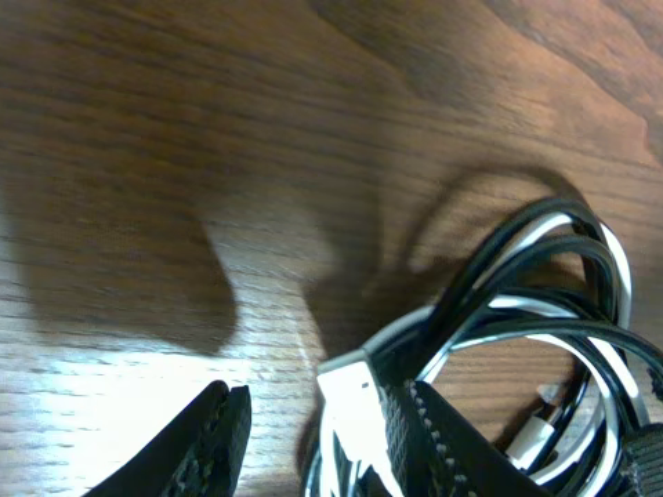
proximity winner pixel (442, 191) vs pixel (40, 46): pixel (40, 46)
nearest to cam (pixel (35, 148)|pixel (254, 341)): pixel (35, 148)
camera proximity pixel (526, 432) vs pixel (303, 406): pixel (303, 406)
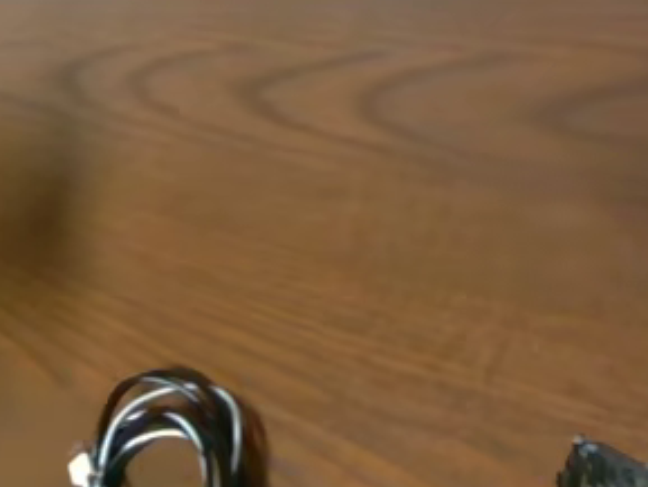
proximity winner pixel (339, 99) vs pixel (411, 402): pixel (411, 402)
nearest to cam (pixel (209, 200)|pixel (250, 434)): pixel (250, 434)
